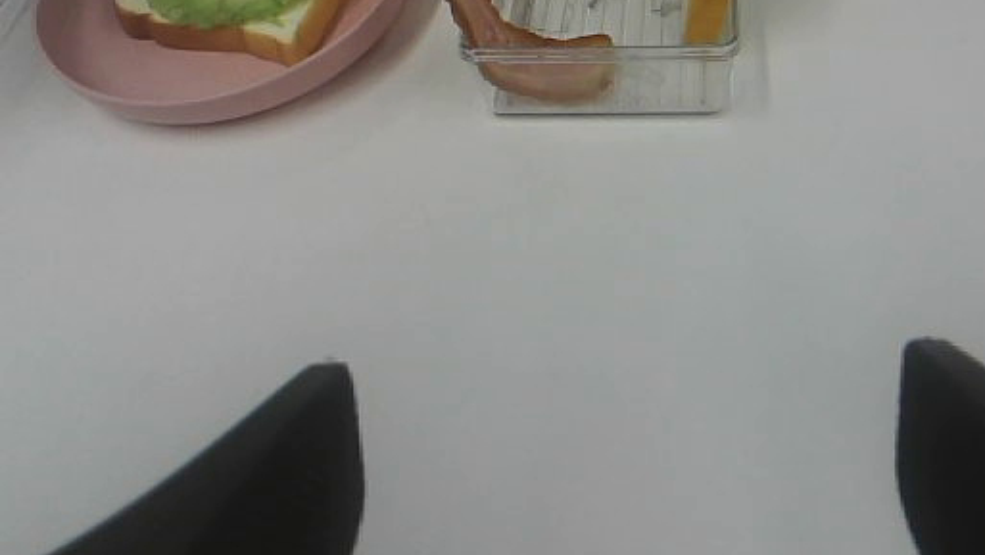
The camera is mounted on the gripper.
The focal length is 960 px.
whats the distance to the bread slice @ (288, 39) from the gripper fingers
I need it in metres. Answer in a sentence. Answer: The distance from the fingertips to the bread slice @ (288, 39) is 0.416 meters.
